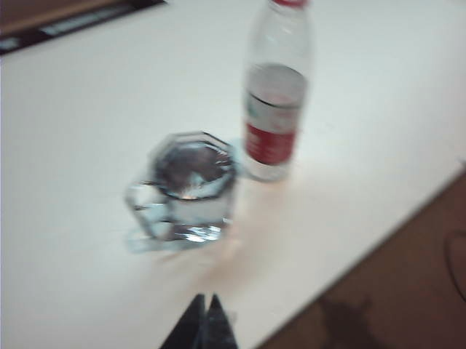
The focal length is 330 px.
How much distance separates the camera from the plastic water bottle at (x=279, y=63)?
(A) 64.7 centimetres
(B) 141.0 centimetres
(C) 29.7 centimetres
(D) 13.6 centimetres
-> (C) 29.7 centimetres
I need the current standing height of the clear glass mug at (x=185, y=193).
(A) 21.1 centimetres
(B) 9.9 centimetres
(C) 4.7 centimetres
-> (B) 9.9 centimetres
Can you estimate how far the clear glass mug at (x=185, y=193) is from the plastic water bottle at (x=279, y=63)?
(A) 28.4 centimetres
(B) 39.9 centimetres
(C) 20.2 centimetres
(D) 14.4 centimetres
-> (D) 14.4 centimetres
